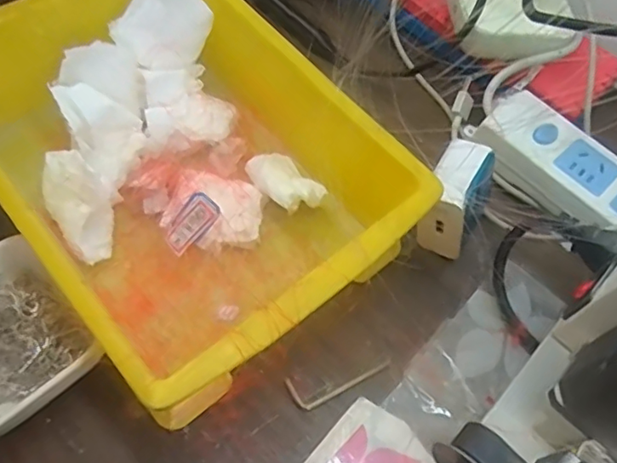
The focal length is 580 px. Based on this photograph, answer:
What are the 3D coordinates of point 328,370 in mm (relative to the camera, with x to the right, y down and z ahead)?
(11, 77, 320)

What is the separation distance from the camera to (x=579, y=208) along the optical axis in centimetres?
36.5

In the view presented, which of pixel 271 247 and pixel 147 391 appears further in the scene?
pixel 271 247

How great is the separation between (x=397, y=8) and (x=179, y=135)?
212 mm

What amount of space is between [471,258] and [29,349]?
0.260m

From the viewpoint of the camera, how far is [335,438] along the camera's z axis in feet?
1.002

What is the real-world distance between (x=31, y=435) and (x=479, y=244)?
277 millimetres

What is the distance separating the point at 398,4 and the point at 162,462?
36.5cm

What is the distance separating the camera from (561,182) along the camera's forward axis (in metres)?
0.363

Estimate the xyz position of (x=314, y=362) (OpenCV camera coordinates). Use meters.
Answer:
(0.003, 0.072, 0.320)

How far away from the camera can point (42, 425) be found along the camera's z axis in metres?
0.289

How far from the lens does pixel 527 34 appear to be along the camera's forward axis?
1.300 feet

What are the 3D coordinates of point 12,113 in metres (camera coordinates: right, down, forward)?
(-0.208, -0.083, 0.400)

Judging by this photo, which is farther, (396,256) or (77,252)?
(396,256)

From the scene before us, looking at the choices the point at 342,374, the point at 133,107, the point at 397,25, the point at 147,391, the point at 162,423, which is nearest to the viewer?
the point at 147,391

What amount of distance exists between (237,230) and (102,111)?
4.04 inches

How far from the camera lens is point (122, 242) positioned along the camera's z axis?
0.343 m

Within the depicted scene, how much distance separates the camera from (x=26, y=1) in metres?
0.335

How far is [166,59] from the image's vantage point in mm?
347

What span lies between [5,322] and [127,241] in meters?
0.079

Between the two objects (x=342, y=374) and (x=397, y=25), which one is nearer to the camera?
(x=342, y=374)

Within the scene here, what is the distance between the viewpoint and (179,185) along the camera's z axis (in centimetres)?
34.6

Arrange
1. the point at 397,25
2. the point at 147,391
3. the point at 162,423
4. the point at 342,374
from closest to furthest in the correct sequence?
the point at 147,391 → the point at 162,423 → the point at 342,374 → the point at 397,25
